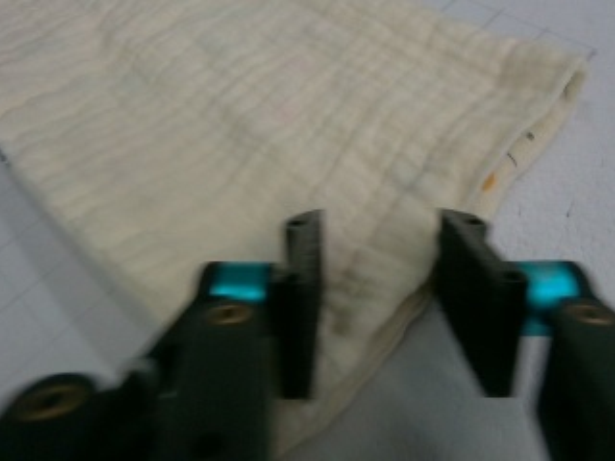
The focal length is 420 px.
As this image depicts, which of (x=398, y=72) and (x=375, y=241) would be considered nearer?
(x=375, y=241)

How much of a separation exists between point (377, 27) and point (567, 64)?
7.0cm

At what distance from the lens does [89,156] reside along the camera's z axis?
0.469 ft

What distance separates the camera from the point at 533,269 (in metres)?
0.072

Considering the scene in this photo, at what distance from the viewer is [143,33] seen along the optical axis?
17.5 centimetres

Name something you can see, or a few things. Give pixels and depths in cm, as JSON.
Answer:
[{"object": "cloth", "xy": [221, 125], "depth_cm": 13.7}]

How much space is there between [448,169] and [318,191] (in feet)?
0.115

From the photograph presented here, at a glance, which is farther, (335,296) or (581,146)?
(581,146)

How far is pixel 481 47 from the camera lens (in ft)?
0.478

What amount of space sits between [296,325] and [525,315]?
1.55 inches

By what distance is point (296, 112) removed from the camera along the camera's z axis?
0.143 metres

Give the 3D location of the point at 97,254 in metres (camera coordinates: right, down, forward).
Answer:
(-0.060, 0.007, 0.123)

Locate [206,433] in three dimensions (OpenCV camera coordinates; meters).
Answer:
(-0.011, 0.023, 0.048)

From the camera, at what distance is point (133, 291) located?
10.9cm

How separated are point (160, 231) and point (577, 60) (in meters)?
0.141

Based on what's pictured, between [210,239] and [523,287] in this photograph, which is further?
[210,239]

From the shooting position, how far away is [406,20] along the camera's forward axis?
6.26 inches

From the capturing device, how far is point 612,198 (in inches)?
4.48
